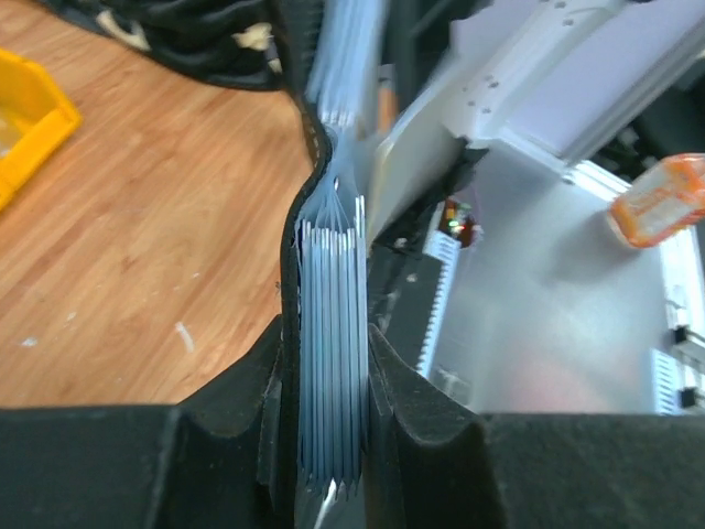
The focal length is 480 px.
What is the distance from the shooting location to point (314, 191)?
10.7 cm

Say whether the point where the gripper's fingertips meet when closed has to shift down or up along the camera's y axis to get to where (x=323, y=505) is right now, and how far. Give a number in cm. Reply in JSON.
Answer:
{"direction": "down", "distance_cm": 20.3}

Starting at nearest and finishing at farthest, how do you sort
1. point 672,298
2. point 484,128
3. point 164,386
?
point 164,386 → point 484,128 → point 672,298

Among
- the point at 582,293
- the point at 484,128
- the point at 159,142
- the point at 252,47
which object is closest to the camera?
the point at 484,128

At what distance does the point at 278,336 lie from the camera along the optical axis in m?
0.125

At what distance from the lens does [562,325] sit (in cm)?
68.0

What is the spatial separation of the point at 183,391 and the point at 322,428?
39.1cm

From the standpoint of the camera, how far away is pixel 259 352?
111mm

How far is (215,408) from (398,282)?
1.743ft

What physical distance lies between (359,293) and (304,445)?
3.3 centimetres

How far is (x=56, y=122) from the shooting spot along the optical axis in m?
0.496

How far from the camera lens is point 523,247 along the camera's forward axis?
2.410ft

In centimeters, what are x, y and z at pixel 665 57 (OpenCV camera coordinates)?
(46.7, -30.8, 72.5)

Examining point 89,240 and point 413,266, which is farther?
point 413,266

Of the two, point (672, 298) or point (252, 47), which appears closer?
point (252, 47)

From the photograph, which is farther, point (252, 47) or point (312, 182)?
point (252, 47)

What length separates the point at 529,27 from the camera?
47.8 centimetres

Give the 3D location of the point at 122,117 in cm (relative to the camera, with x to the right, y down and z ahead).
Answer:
(-28.6, -18.3, 57.9)

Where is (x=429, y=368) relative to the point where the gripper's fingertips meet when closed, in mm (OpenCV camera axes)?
(95, 101, 408)

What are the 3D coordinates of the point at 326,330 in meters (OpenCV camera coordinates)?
(-0.006, 0.014, 0.100)

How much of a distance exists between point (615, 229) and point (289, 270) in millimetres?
892

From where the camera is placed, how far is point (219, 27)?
61.8 centimetres

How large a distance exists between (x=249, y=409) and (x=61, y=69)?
0.667 metres

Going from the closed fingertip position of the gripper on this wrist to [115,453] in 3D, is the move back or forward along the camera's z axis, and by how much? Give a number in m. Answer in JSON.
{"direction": "back", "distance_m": 0.112}

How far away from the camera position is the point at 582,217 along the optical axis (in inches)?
32.82

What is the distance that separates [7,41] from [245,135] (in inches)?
12.21

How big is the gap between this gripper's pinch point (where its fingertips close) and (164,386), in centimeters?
34.9
